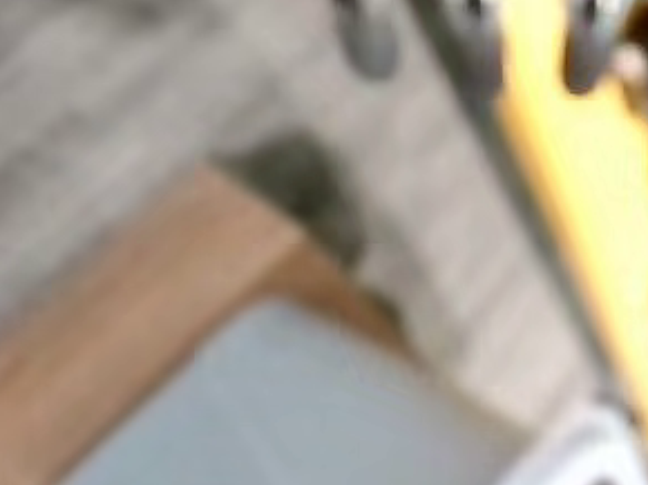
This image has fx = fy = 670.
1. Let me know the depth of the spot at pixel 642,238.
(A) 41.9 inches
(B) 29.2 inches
B
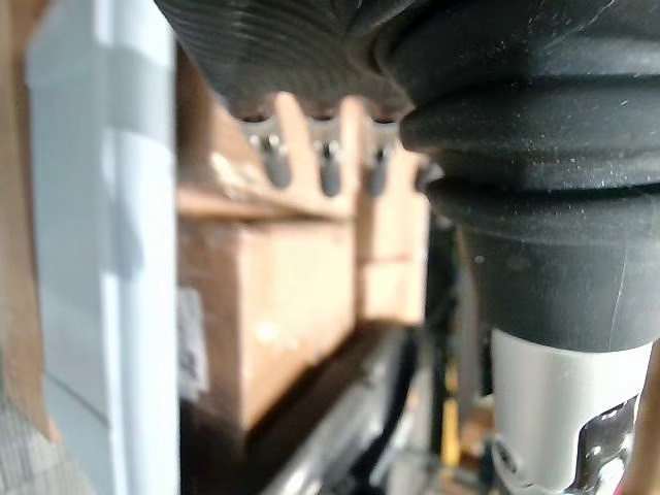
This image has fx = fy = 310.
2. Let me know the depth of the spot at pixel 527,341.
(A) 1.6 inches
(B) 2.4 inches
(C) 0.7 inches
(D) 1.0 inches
B
